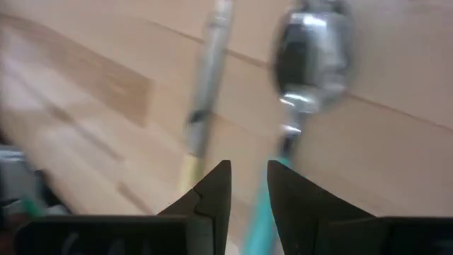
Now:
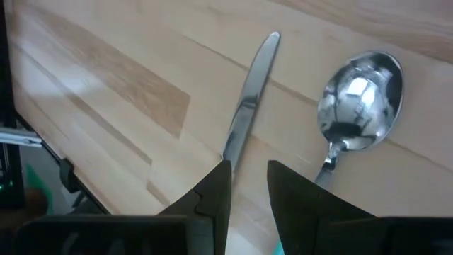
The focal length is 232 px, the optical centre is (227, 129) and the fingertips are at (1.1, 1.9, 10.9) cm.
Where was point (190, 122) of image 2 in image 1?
[153, 109]
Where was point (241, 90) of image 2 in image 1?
[199, 65]
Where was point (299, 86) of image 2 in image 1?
[254, 52]
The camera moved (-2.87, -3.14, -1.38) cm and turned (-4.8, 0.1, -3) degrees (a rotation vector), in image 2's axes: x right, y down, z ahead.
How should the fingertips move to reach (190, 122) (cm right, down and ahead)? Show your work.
Same point in image 1: (153, 109)
Lens distortion: small
Without the rotation = (153, 109) rotated by (4.8, -0.1, 3) degrees = (153, 85)
Disparity in x = 153 - 190 = -37 px
Pixels from centre = 153 - 227 = -74 px
Depth = (focal length × move right - pixels from centre × move ahead) / disparity = (232 × (-2.87) - (-74) × (-1.38)) / (-37) = (-665.84 - 102.12) / (-37) = -767.96 / (-37) = 20.8 cm
Right of the camera = (x - centre x) × depth / focal length = (190 - 227) × 20.8 / 232 = -3.3 cm
Down from the camera = (y - centre y) × depth / focal length = (122 - 129) × 20.8 / 232 = -0.6 cm
Offset = (right, down, depth) - fingertips = (-3.3, -0.6, 20.8) - (1.1, 1.9, 10.9) = (-4.4, -2.5, 9.9) cm
Between the fingers? no
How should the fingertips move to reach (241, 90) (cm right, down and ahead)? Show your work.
Same point in image 1: (199, 65)
Lens distortion: small
Without the rotation = (199, 65) rotated by (4.8, -0.1, 3) degrees = (202, 42)
Disparity in y = 42 - 90 = -48 px
Pixels from centre = 42 - 129 = -87 px
Depth = (focal length × move down - pixels from centre × move ahead) / disparity = (232 × (-3.14) - (-87) × (-1.38)) / (-48) = (-728.48 - 120.06) / (-48) = -848.54 / (-48) = 17.7 cm
Right of the camera = (x - centre x) × depth / focal length = (241 - 227) × 17.7 / 232 = 1.1 cm
Down from the camera = (y - centre y) × depth / focal length = (90 - 129) × 17.7 / 232 = -3.0 cm
Offset = (right, down, depth) - fingertips = (1.1, -3.0, 17.7) - (1.1, 1.9, 10.9) = (0.0, -4.9, 6.8) cm
Between the fingers? no
